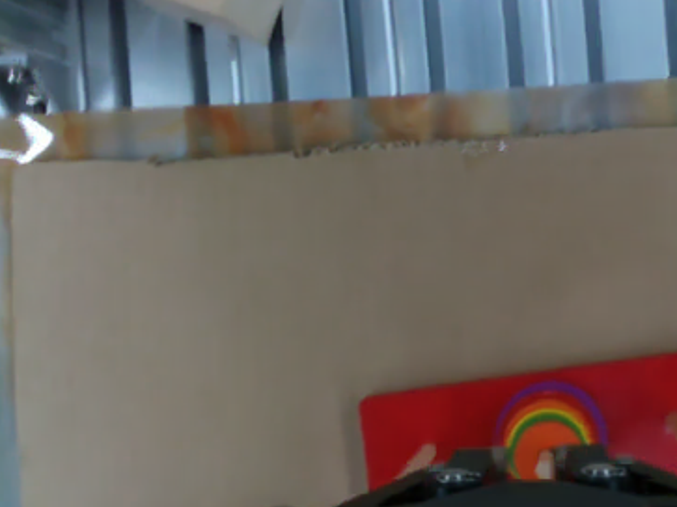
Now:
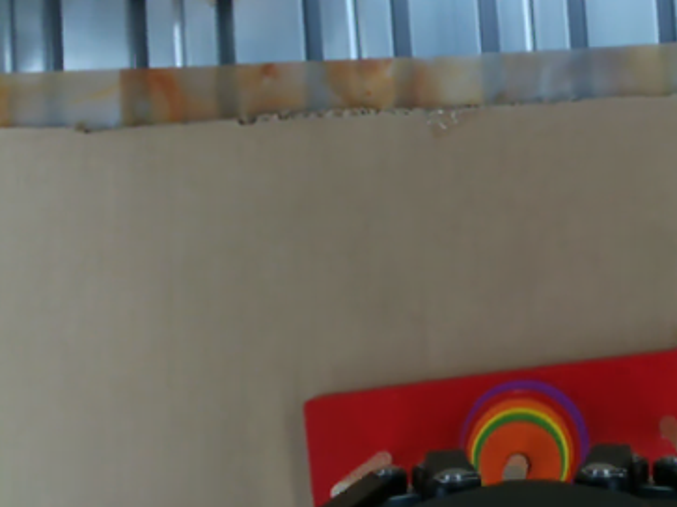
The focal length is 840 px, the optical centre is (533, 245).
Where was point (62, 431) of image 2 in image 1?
[150, 426]
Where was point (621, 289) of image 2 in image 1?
[635, 300]
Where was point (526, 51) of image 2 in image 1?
[549, 85]
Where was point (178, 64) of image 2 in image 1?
[236, 99]
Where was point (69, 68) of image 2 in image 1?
[138, 104]
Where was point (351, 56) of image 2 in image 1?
[392, 92]
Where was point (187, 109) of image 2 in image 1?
[246, 140]
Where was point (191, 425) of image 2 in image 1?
[262, 420]
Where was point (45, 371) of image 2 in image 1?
[132, 375]
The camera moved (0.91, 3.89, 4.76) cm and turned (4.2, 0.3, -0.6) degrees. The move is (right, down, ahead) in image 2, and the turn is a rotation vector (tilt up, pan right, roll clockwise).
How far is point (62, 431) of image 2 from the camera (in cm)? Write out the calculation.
In image 1: (150, 426)
Lens distortion: small
With the camera's turn undone = (150, 426) rotated by (-4.2, -0.3, 0.6) degrees = (135, 488)
Parallax in x = 135 - 62 = 73 px
Pixels from centre = 135 - 533 = -398 px
Depth = (focal length * move right - pixels from centre * move ahead) / parallax = (840 * 0.91 - (-398) * 4.76) / 73 = (764.4 - (-1894.48)) / 73 = 2658.88 / 73 = 36.4 cm
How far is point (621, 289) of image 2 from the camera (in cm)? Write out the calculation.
In image 1: (635, 300)
Lens distortion: small
With the camera's turn undone = (635, 300) rotated by (-4.2, -0.3, 0.6) degrees = (630, 363)
Parallax in y = 363 - 289 = 74 px
Pixels from centre = 363 - 245 = 118 px
Depth = (focal length * move down - pixels from centre * move ahead) / parallax = (840 * 3.89 - 118 * 4.76) / 74 = (3267.6 - 561.68) / 74 = 2705.92 / 74 = 36.6 cm
